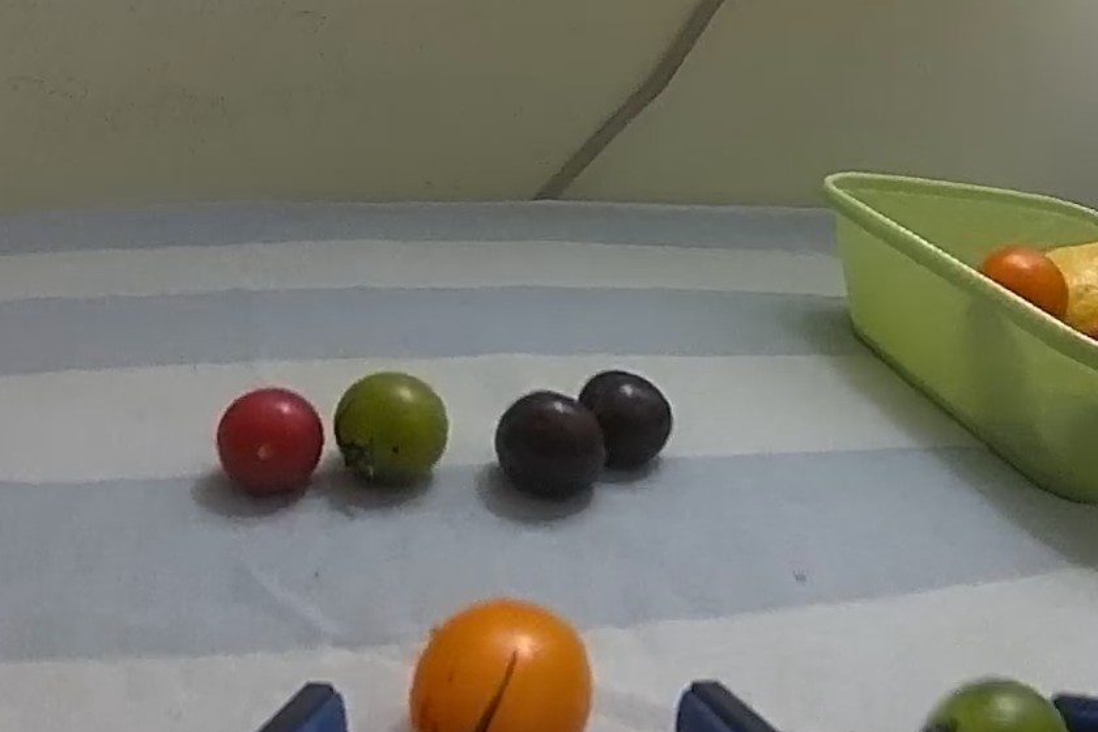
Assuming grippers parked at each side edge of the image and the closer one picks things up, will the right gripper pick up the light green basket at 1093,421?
yes
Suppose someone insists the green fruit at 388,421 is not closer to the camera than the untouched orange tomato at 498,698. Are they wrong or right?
right
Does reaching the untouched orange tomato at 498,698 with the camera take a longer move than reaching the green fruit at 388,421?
no
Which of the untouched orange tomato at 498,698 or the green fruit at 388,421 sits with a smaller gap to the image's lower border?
the untouched orange tomato
